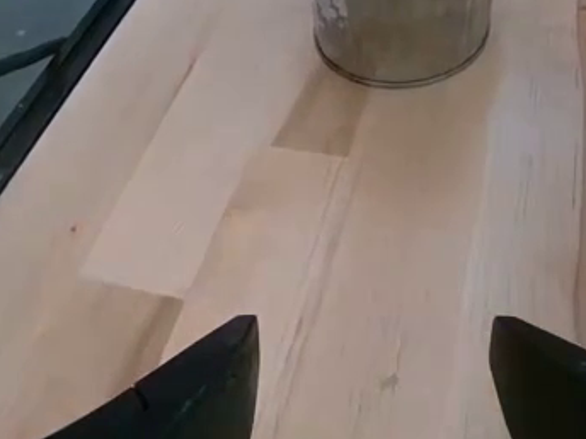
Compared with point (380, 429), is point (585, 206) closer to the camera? nope
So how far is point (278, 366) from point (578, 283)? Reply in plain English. Straight-line distance, point (278, 366) to point (578, 283): 0.098 m.
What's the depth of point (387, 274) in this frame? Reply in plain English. The z-distance from the camera to point (387, 274) is 0.182 m.
